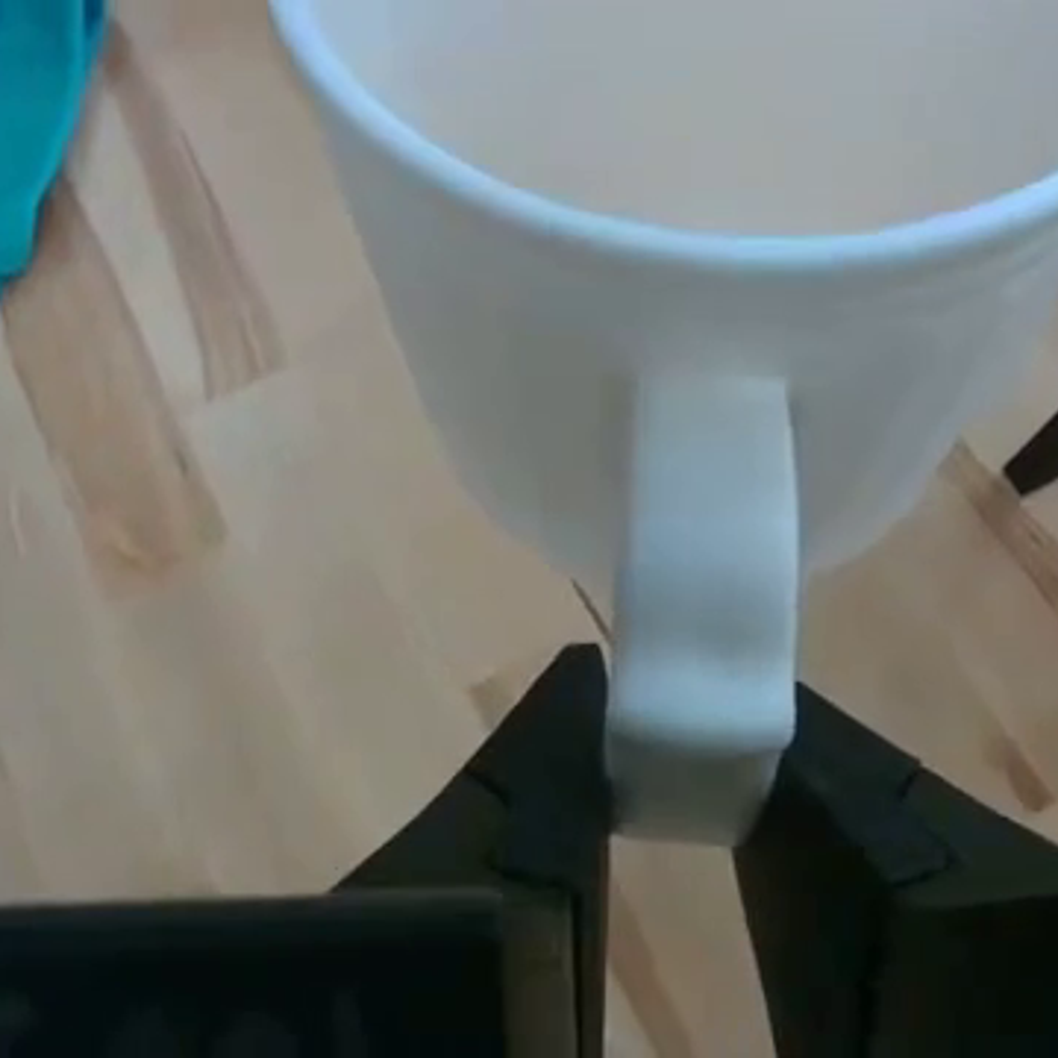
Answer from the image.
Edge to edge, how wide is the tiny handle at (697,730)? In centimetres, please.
Approximately 1.4 centimetres

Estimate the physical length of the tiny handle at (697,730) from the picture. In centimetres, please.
Approximately 4.0 centimetres

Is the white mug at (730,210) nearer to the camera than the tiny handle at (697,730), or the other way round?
The tiny handle

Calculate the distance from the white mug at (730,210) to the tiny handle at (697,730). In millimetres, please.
Approximately 93 millimetres

